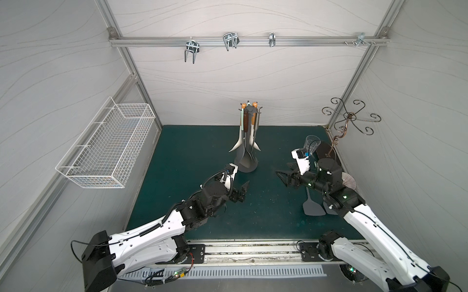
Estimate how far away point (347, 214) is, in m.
0.514
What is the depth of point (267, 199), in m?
0.910
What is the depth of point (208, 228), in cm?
81.9
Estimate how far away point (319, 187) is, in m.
0.601
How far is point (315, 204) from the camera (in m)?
0.881
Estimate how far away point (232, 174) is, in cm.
63.6
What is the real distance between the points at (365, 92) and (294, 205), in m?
0.695
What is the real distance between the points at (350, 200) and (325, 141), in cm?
56.0
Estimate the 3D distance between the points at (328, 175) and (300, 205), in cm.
40.0
